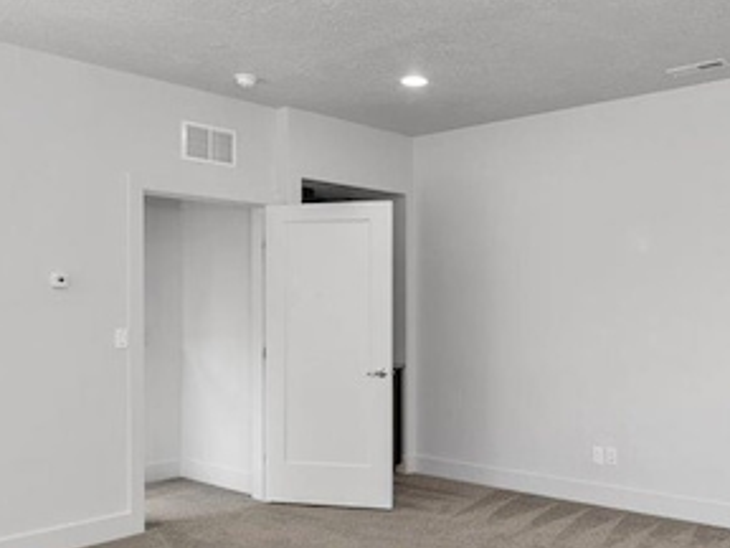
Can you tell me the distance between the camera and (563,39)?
414 cm

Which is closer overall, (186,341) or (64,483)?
(64,483)

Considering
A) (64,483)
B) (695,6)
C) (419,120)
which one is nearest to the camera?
(695,6)

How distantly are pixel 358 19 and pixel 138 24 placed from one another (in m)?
1.12

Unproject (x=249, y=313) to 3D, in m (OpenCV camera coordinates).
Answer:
(-0.84, 0.30, 5.97)

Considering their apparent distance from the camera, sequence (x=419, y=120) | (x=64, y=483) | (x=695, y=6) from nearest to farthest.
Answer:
(x=695, y=6), (x=64, y=483), (x=419, y=120)

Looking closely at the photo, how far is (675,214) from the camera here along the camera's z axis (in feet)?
16.5

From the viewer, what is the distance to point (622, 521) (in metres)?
4.91

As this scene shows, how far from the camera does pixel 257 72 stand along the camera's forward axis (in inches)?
192

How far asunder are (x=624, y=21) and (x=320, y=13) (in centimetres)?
152

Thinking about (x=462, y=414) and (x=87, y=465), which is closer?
(x=87, y=465)

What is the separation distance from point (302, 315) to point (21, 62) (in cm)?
234

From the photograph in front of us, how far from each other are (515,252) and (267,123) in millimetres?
2082

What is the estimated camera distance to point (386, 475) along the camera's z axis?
17.7 ft

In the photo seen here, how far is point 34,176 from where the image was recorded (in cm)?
462

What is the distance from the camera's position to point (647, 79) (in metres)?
4.83

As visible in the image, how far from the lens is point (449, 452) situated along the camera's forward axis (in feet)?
20.8

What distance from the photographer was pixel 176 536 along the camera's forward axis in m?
4.89

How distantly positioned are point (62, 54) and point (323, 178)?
6.55 ft

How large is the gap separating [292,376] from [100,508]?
4.98 ft

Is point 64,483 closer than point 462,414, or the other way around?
point 64,483

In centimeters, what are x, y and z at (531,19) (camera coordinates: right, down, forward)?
(84, -127, 386)

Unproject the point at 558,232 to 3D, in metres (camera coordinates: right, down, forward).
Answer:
(1.46, -0.31, 5.68)
